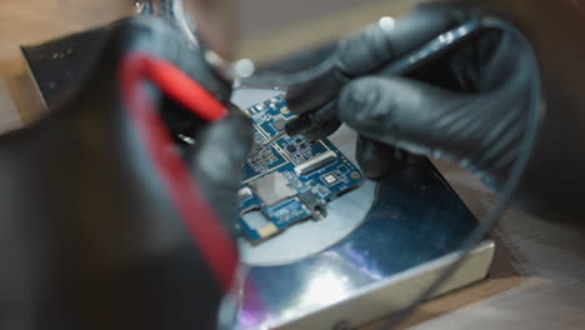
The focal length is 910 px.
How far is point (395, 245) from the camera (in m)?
0.467
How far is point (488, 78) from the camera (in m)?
0.465
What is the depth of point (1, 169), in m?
0.408
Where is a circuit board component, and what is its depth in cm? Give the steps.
Position in the image: (288, 175)
Opposite edges: (275, 234), (294, 115)
Apparent size = √((294 − 275)² + (234 − 115)²) = 121 px
Real size ≈ 6.5 cm
Depth = focal length × real size / apparent size = 910 × 6.5 / 121 = 48.9 cm
